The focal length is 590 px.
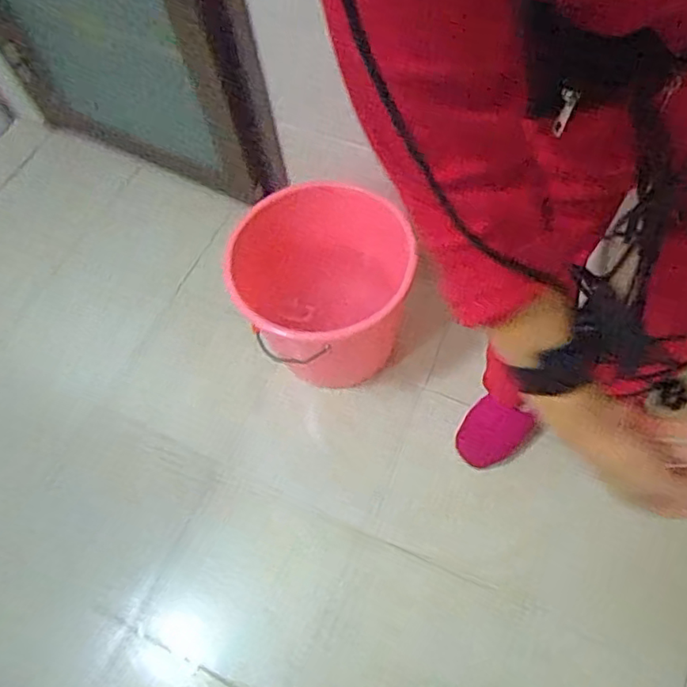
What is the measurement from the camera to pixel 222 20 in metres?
1.012

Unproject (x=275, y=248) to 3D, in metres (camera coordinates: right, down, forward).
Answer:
(-0.121, -0.173, 1.057)

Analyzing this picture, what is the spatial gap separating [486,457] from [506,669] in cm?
32.7

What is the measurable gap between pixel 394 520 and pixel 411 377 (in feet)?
0.883

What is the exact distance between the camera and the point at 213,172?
1.175 meters

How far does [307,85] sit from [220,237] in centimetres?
41.3

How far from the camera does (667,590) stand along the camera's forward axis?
0.924 metres

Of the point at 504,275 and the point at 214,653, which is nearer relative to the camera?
the point at 504,275

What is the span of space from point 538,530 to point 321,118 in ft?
2.755

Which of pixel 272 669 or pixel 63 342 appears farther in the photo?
pixel 63 342

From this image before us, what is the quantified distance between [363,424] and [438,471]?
16.8 cm

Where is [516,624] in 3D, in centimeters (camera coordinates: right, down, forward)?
(27.8, 44.8, 96.0)

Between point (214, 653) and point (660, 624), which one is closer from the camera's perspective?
point (660, 624)

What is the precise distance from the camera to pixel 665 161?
423 mm

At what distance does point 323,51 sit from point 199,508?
874 millimetres

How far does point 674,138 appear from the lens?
1.358ft

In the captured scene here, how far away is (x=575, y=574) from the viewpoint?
96.9 centimetres

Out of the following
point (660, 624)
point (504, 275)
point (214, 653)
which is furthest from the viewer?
point (214, 653)

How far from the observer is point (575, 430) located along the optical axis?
1.355ft

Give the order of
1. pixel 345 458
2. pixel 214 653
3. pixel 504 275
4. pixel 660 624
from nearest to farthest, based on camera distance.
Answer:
pixel 504 275, pixel 660 624, pixel 214 653, pixel 345 458

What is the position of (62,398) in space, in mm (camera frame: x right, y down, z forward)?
(-520, 99, 1129)

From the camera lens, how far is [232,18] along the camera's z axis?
1.017 m

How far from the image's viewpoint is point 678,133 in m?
0.411
